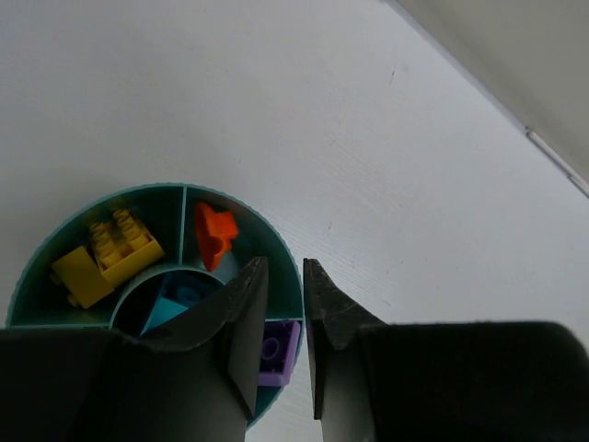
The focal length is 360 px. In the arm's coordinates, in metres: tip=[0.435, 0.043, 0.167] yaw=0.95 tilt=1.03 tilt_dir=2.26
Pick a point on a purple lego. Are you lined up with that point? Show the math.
Purple lego: pixel (281, 335)
Where the gripper would land, going straight down: (213, 262)
Gap right in the picture: about 0.023 m
Gap up in the picture: about -0.043 m
Picture right, in the arm's axes = (cos(yaw), sin(yaw)) = (cos(0.95), sin(0.95)) = (0.582, 0.813)
Picture up, in the arm's axes = (-sin(yaw), cos(yaw)) = (-0.813, 0.582)
Move = gap right * picture right + gap up * picture up = 0.023 * (0.582, 0.813) + (-0.043) * (-0.813, 0.582) = (0.048, -0.006) m
Target = tip + move = (0.435, 0.043) + (0.048, -0.006) = (0.483, 0.037) m
Length of the move = sqrt(0.048^2 + (-0.006)^2) = 0.048 m
Lined up (within 0.02 m)? 0.048 >= 0.02, so no
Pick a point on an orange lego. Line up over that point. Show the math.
Orange lego: pixel (215, 227)
Where the gripper would land, going straight down: (213, 262)
Gap right in the picture: about -0.018 m
Gap up in the picture: about 0.019 m
Picture right, in the arm's axes = (cos(yaw), sin(yaw)) = (cos(0.95), sin(0.95)) = (0.582, 0.813)
Picture up, in the arm's axes = (-sin(yaw), cos(yaw)) = (-0.813, 0.582)
Move = gap right * picture right + gap up * picture up = -0.018 * (0.582, 0.813) + 0.019 * (-0.813, 0.582) = (-0.026, -0.004) m
Target = tip + move = (0.435, 0.043) + (-0.026, -0.004) = (0.409, 0.039) m
Length of the move = sqrt((-0.026)^2 + (-0.004)^2) = 0.026 m
Lined up to begin with (within 0.02 m)? 0.026 >= 0.02, so no
